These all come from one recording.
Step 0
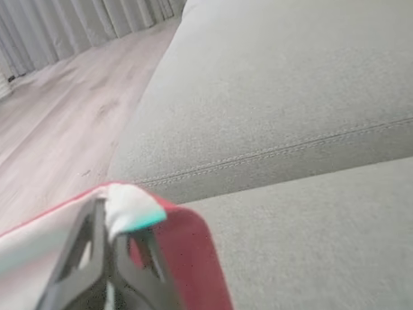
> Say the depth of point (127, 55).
295.5 cm
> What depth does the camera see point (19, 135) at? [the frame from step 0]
221.5 cm
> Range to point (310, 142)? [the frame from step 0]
52.5 cm
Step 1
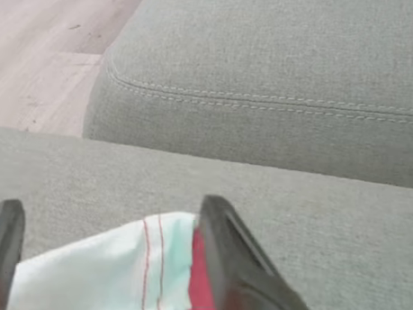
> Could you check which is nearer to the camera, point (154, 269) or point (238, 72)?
Point (154, 269)
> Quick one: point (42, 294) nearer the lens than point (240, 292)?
No
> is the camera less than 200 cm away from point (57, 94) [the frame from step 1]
Yes
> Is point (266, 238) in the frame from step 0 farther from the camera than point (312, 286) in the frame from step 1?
Yes
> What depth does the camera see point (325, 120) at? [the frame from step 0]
53.3 cm
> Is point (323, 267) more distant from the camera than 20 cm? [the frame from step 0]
Yes
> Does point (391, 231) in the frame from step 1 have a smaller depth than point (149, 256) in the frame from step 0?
No
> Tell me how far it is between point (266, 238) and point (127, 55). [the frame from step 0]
279.0 cm
